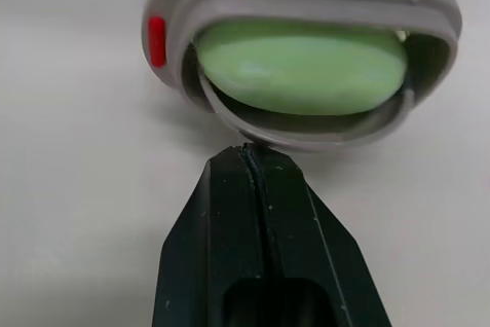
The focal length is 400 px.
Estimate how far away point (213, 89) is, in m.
0.093
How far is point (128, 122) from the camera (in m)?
0.119
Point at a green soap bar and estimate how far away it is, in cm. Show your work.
Location: (278, 67)
Edges: (200, 60), (402, 77)
Apparent size = √((402 - 200)² + (77 - 60)²) = 203 px
Physical size ≈ 4.5 cm
Distance from the camera = focal length · physical size / apparent size = 400 · 4.5 / 203 = 8.9 cm
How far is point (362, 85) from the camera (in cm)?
8.6
